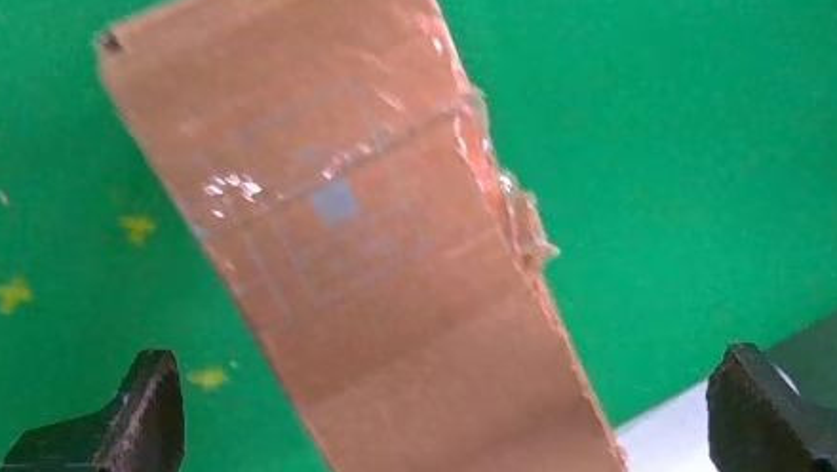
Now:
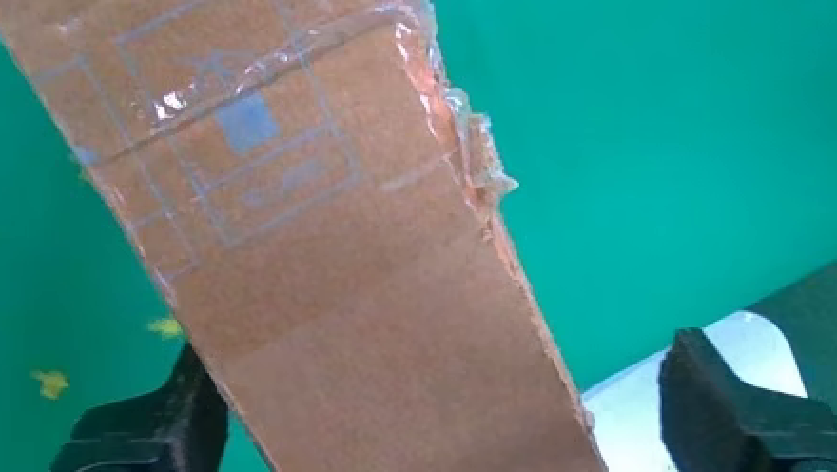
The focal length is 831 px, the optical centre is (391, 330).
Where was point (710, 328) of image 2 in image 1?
hidden
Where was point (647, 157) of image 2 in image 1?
[655, 214]
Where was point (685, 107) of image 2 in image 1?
[689, 167]
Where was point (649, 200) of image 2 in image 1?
[658, 255]
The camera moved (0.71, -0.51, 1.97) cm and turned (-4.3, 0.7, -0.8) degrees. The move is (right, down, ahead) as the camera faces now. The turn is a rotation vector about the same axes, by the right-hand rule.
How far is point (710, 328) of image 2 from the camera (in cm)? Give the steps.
In image 1: hidden, so can't triangulate
Depth ≈ 43.4 cm
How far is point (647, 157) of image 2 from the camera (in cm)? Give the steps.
In image 1: (655, 214)
Lens distortion: small
Without the rotation = (655, 214) rotated by (4.3, -0.7, 0.8) degrees = (649, 154)
Disparity in y = 154 − 157 = -3 px, too small to triangulate
Depth ≈ 38.2 cm
